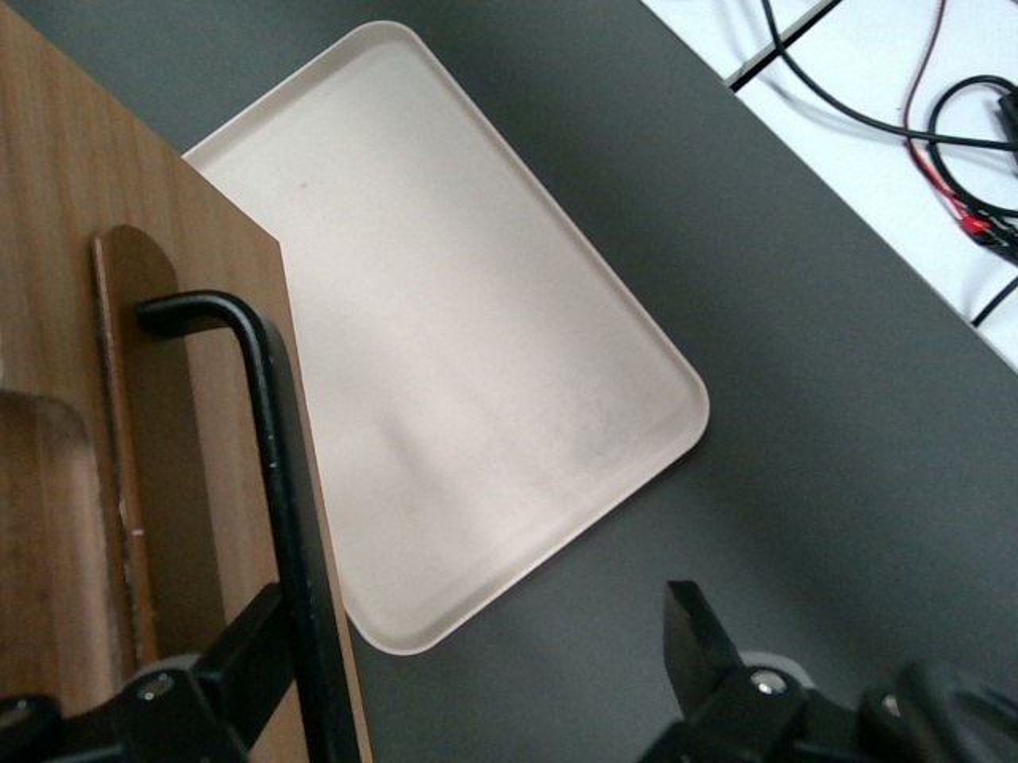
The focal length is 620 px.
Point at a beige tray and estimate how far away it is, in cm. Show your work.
Position in the image: (460, 366)
Edge pixels: (234, 118), (562, 547)
Size in the image = sqrt((562 - 234)**2 + (547 - 118)**2) = 540 px
Actual size ~ 38.8 cm
Distance from the camera = focal length * actual size / size in the image = 620 * 38.8 / 540 = 44.5 cm
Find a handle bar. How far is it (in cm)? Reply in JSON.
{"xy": [279, 460], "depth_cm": 14.1}
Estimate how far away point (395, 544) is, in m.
0.403
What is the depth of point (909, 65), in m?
0.430
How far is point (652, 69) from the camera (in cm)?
43.7
